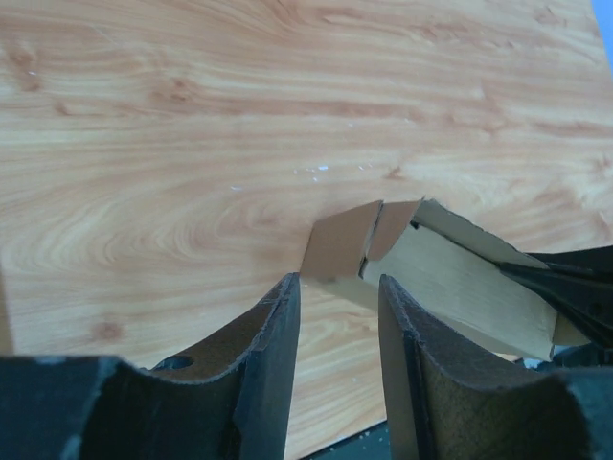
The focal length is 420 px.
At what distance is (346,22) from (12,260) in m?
0.331

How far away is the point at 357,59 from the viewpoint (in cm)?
39.1

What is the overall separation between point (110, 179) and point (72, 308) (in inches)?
3.24

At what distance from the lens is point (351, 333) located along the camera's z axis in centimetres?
32.9

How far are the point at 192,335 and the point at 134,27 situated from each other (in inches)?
8.65

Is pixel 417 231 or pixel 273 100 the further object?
pixel 273 100

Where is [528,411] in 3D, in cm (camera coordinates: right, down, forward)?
(2.0, 1.7, 3.6)

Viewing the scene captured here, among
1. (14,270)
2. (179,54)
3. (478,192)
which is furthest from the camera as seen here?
(478,192)

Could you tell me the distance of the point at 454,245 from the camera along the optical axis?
260 millimetres

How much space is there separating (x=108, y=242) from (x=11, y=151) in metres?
0.074

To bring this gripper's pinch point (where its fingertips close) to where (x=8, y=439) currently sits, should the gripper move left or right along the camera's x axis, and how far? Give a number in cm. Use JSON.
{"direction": "left", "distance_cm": 3.3}

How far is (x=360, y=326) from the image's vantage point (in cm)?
33.4

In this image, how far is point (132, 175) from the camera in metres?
0.283

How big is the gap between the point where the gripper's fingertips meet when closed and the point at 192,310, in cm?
16.2

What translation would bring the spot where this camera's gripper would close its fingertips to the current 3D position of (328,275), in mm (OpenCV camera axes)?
(3, 11, 122)

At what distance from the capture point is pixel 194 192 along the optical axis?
29.8 centimetres

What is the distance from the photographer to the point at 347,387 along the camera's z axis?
1.040ft

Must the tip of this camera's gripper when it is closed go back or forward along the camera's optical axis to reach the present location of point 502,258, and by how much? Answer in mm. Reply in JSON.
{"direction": "forward", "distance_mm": 110}

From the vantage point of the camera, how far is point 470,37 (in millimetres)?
478

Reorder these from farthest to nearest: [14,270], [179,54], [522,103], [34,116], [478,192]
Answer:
[522,103], [478,192], [179,54], [34,116], [14,270]

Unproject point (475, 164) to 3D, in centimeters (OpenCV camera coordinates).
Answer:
(18.4, -7.1, 43.6)

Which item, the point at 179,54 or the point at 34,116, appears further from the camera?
the point at 179,54

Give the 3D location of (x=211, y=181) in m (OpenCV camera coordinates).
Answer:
(-0.068, -0.035, 0.305)

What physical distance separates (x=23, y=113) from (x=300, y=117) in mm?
188

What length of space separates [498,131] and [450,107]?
0.249 feet

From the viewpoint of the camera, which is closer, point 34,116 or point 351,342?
point 34,116

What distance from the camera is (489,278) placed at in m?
0.266
